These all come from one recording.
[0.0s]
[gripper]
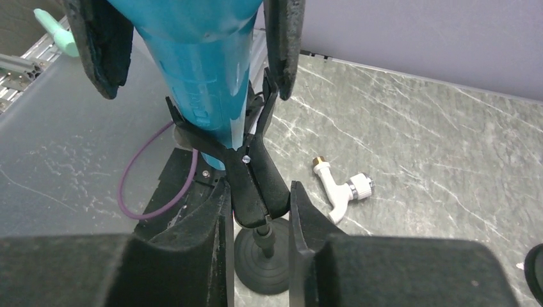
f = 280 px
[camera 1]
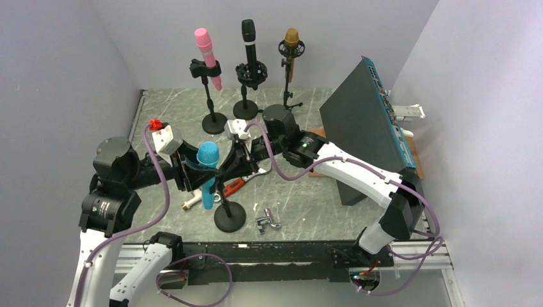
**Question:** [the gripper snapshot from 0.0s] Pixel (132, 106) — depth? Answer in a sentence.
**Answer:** In camera coordinates, pixel (132, 106) has a depth of 21.6 inches.

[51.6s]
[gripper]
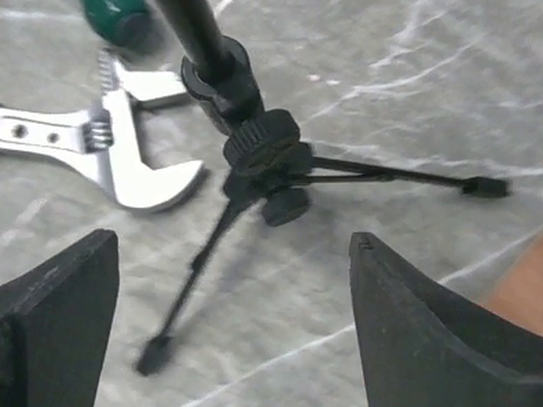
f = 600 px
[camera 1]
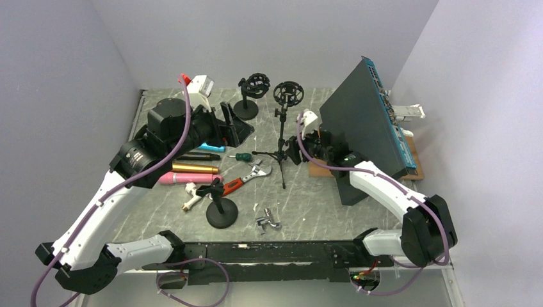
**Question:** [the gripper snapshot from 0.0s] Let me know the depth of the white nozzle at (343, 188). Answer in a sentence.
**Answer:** The camera's distance to the white nozzle at (343, 188) comes out to 16.9 inches.

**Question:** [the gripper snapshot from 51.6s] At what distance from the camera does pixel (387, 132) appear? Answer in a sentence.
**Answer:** The depth of pixel (387, 132) is 12.3 inches.

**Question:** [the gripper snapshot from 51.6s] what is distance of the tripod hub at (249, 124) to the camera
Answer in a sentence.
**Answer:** The camera depth at the tripod hub at (249, 124) is 6.5 inches.

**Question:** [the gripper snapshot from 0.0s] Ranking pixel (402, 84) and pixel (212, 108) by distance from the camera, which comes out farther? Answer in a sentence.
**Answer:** From the camera's viewpoint, the farther of pixel (402, 84) and pixel (212, 108) is pixel (402, 84).

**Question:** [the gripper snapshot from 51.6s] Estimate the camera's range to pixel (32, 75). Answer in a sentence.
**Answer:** Pixel (32, 75) is at a depth of 13.4 inches.

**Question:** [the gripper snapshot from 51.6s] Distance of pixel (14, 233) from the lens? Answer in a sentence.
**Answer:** In camera coordinates, pixel (14, 233) has a depth of 12.8 inches.

